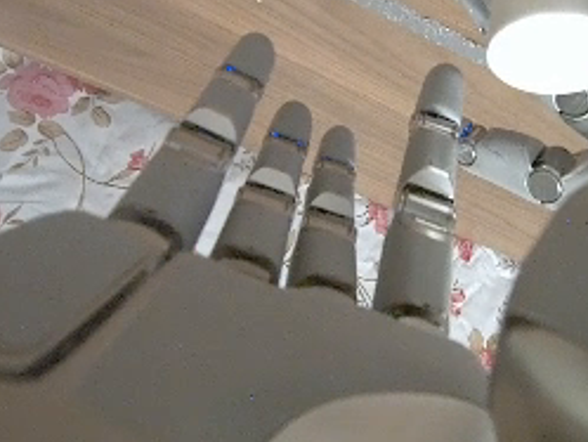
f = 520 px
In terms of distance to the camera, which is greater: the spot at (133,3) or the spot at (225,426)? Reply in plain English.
Given the spot at (133,3) and the spot at (225,426), the farther one from the lens is the spot at (133,3).
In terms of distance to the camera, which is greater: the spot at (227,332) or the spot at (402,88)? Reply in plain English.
Given the spot at (227,332) and the spot at (402,88), the farther one from the lens is the spot at (402,88).
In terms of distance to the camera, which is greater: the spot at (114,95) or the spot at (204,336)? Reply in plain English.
Given the spot at (114,95) and the spot at (204,336), the farther one from the lens is the spot at (114,95).
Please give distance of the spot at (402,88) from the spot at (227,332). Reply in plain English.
From the spot at (402,88) to the spot at (227,332) it is 36.5cm.
